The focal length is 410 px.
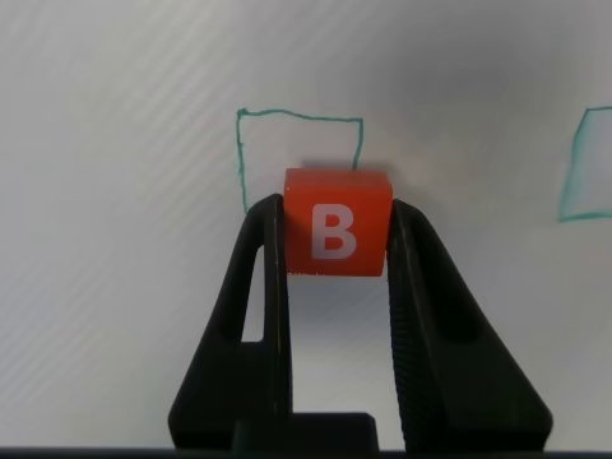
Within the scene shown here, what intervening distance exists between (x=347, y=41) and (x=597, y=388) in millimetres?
185

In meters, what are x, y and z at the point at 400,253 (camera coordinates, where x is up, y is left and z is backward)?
(-0.006, -0.024, -0.103)

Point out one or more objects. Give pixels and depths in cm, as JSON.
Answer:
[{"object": "green square", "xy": [300, 160], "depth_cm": 13.7}]

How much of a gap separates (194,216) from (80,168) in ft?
0.134

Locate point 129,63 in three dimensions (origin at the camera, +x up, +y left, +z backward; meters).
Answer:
(0.051, 0.054, -0.123)

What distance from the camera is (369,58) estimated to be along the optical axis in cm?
12.3

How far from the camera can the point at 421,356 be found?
0.262 feet

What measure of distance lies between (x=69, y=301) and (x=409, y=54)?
6.08 inches

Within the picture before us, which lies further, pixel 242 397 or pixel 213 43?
pixel 213 43

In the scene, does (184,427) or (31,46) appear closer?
(184,427)

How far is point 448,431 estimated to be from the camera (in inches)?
2.55

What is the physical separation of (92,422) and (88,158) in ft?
0.433

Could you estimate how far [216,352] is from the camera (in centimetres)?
7.8

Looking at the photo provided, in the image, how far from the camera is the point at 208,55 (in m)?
0.123

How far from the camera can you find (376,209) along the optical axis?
0.378 ft

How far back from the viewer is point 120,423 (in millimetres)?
193

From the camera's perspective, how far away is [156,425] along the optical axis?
0.634 ft
